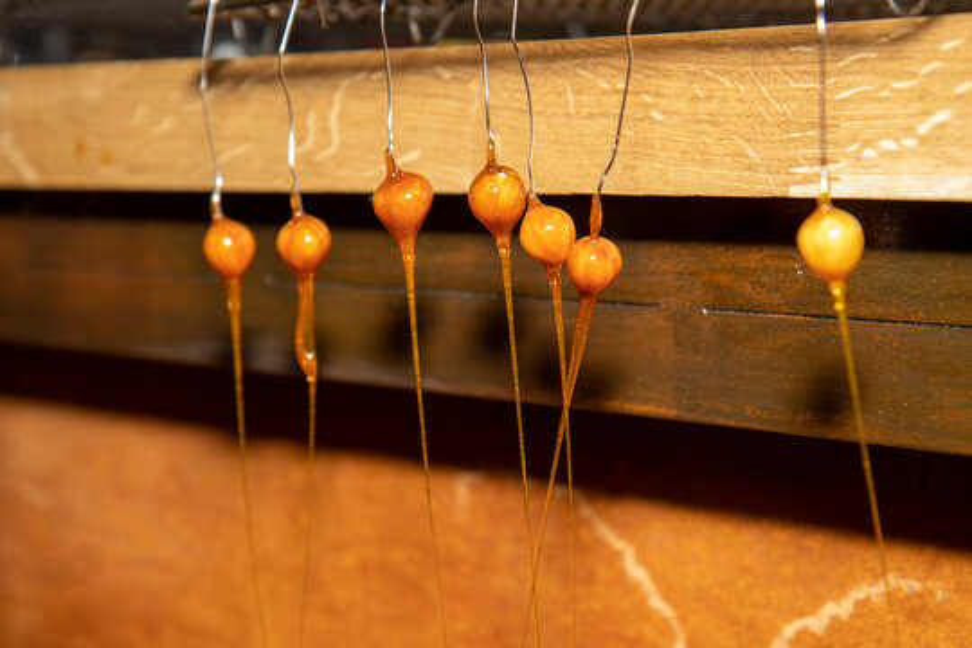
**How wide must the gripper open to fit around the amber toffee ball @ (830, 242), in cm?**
1.7

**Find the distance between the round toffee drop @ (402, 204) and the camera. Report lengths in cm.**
39.1

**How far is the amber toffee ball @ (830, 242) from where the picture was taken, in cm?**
35.0

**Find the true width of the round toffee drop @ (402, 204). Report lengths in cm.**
1.7

